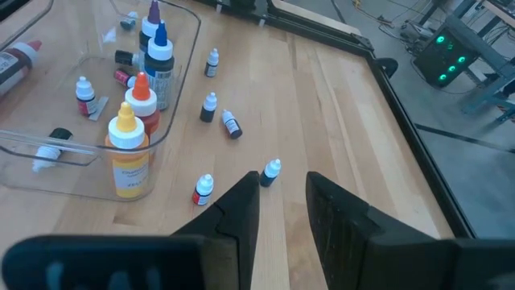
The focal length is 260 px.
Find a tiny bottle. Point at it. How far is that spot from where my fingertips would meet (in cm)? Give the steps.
Where the fingertips would meet: at (283, 189), depth ≈ 10.9 cm
Tiny bottle: at (210, 103), depth ≈ 35.7 cm
Ahead = object depth - fingertip depth = 35.7 - 10.9 = 24.8 cm
Right of the fingertips ≈ -7.5 cm
Down from the fingertips ≈ -7.4 cm
Total distance = √(ahead² + right² + down²) = √(24.8² + (-7.5)² + (-7.4)²) = 26.9 cm
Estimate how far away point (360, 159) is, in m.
0.440
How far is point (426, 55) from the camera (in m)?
3.240
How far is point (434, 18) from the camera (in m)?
3.553
